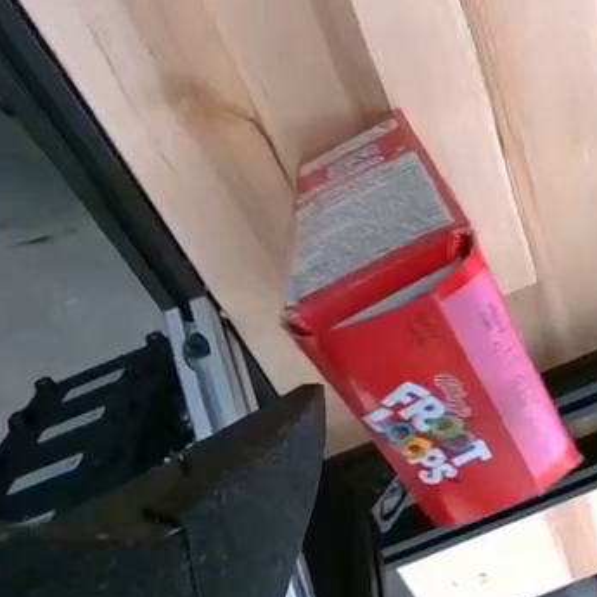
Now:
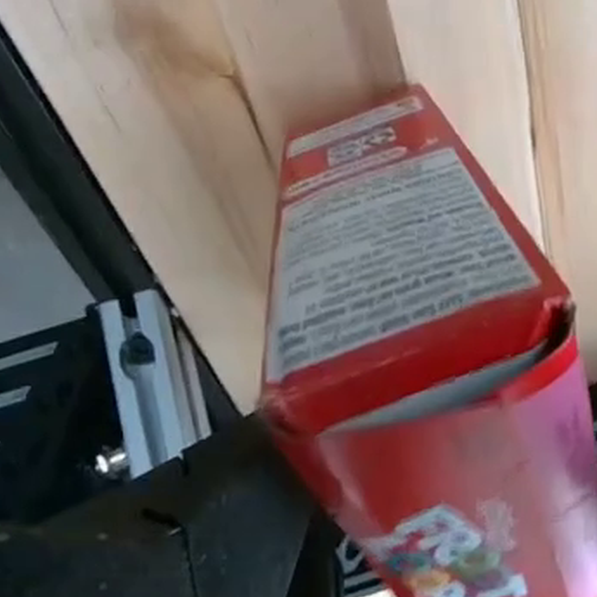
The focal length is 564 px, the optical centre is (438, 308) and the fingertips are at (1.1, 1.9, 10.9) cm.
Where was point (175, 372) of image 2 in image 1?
[227, 362]
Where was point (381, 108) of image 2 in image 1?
[369, 131]
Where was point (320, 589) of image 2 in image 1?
[359, 568]
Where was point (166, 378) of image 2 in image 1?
[221, 366]
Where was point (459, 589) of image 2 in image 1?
[439, 454]
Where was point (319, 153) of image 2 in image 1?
[322, 169]
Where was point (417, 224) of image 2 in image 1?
[383, 202]
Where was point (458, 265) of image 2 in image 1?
[407, 221]
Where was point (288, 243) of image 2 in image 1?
[297, 232]
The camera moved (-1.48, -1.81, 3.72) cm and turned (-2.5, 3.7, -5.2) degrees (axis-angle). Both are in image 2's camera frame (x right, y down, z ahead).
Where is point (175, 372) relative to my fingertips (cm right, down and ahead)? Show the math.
Same point in image 1: (227, 362)
Lens distortion: small
Without the rotation = (227, 362) rotated by (2.5, -3.7, 5.2) degrees = (182, 317)
Shift in y = 317 − 372 = -55 px
Pixels from centre = 317 − 308 = 9 px
Depth = (focal length × move down − pixels from centre × move ahead) / shift = (564 × (-1.81) − 9 × 3.72) / (-55) = (-1020.84 − 33.48) / (-55) = -1054.32 / (-55) = 19.2 cm
Right of the camera = (x − centre x) × depth / focal length = (175 − 438) × 19.2 / 564 = -9.0 cm
Down from the camera = (y − centre y) × depth / focal length = (372 − 308) × 19.2 / 564 = 2.2 cm
From the fingertips = (right, down, depth) − fingertips = (-9.0, 2.2, 19.2) − (1.1, 1.9, 10.9) = (-10.1, 0.3, 8.3) cm
Would closing now pinch that exact spot? no
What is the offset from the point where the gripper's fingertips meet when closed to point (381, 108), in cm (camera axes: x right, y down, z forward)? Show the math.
Same point in image 1: (369, 131)
Lens distortion: small
Without the rotation = (369, 131) rotated by (2.5, -3.7, 5.2) degrees = (348, 94)
Shift in x = 348 − 381 = -33 px
Pixels from centre = 348 − 438 = -90 px
Depth = (focal length × move right − pixels from centre × move ahead) / shift = (564 × (-1.48) − (-90) × 3.72) / (-33) = (-834.72 − (-334.8)) / (-33) = -499.92 / (-33) = 15.1 cm
Right of the camera = (x − centre x) × depth / focal length = (381 − 438) × 15.1 / 564 = -1.5 cm
Down from the camera = (y − centre y) × depth / focal length = (108 − 308) × 15.1 / 564 = -5.4 cm
From the fingertips = (right, down, depth) − fingertips = (-1.5, -5.4, 15.1) − (1.1, 1.9, 10.9) = (-2.6, -7.3, 4.2) cm
Would closing now pinch that exact spot? no
